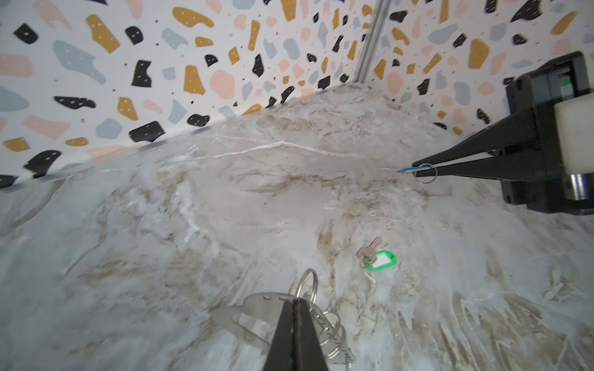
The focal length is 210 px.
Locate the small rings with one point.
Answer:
[334, 324]

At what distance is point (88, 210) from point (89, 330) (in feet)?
0.52

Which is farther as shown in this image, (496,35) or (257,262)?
(496,35)

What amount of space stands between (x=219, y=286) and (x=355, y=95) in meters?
0.60

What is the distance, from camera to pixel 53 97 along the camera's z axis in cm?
29.5

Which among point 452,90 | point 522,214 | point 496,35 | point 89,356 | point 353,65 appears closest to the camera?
point 89,356

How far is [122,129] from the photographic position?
0.37 meters

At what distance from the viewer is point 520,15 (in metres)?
0.43

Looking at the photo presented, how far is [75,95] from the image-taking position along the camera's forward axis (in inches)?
12.13

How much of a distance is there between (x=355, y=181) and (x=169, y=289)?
0.33m

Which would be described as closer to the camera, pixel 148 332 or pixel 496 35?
pixel 148 332

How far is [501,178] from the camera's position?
0.16 metres

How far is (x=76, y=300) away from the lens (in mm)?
224

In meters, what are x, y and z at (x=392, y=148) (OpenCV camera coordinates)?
(0.229, -0.100, 0.474)

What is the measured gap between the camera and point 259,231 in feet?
0.99

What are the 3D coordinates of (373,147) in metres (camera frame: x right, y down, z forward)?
(0.182, -0.101, 0.467)

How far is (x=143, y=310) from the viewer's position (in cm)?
22.6

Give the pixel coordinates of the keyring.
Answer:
(253, 308)

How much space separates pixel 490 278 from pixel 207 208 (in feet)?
1.41
